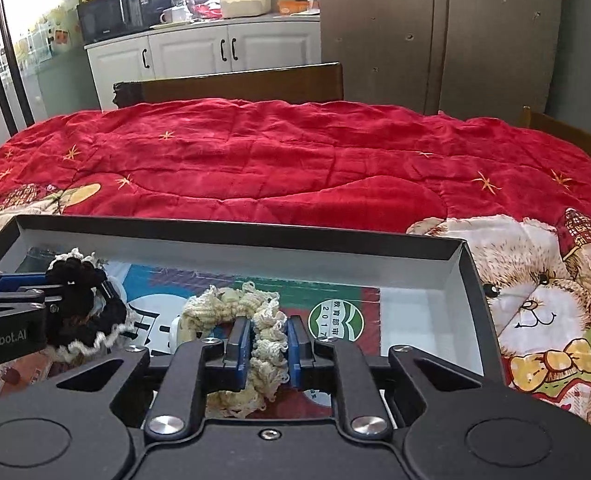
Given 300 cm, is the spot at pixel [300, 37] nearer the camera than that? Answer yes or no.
Yes

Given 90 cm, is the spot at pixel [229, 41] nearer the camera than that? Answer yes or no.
No

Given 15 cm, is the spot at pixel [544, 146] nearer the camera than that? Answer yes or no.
No

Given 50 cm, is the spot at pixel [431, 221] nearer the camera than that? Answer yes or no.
Yes

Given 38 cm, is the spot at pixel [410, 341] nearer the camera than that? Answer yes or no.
Yes

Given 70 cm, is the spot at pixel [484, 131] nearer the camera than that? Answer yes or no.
Yes

